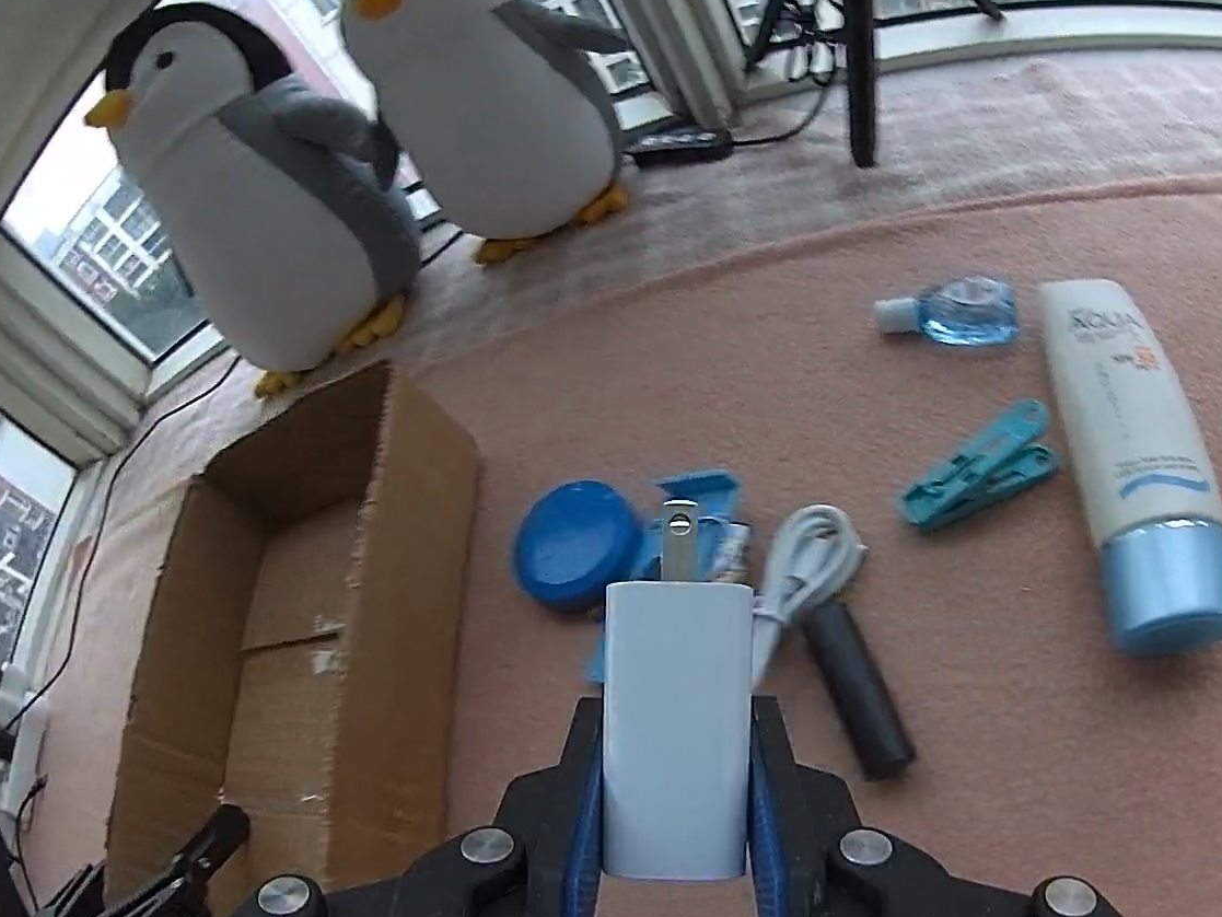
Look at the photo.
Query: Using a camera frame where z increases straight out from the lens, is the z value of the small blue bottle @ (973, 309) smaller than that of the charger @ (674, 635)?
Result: no
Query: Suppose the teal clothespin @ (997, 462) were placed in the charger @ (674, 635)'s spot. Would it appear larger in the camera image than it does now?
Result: yes
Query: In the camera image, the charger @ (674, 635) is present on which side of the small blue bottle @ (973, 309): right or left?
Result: left
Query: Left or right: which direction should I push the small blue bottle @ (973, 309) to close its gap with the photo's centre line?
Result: left
